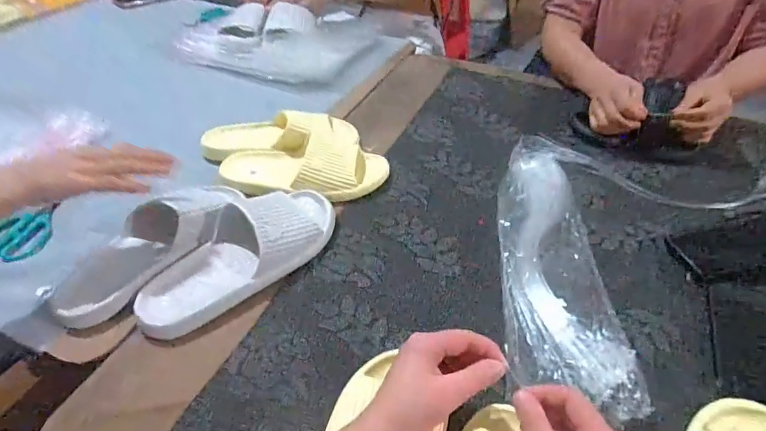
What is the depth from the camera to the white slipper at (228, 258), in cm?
58.4
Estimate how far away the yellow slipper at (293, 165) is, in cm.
72.0
